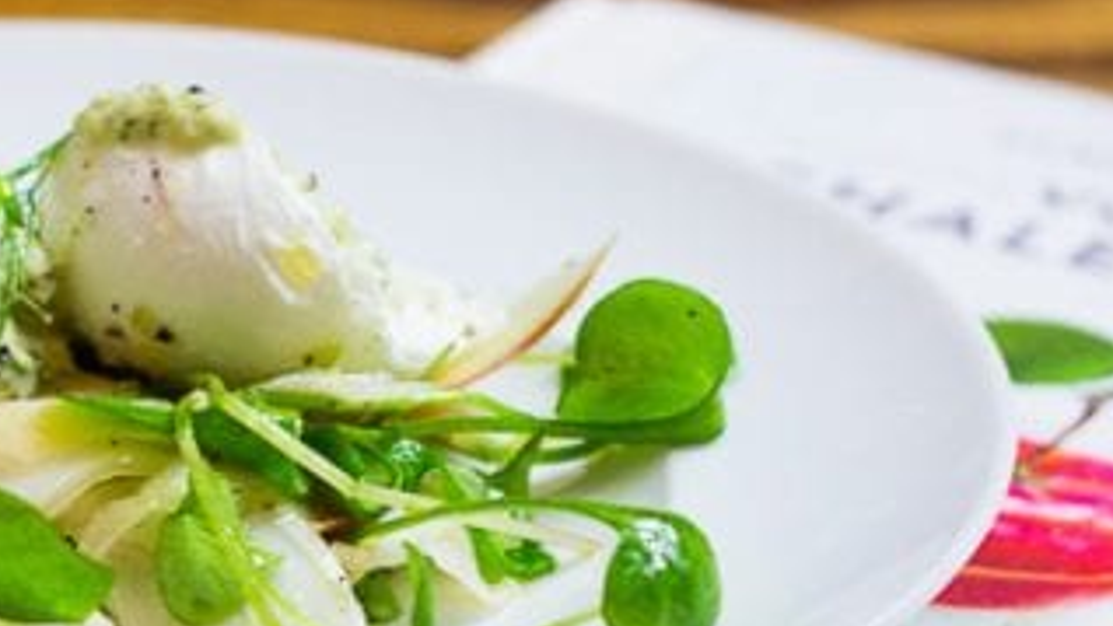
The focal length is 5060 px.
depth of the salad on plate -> 77.8 cm
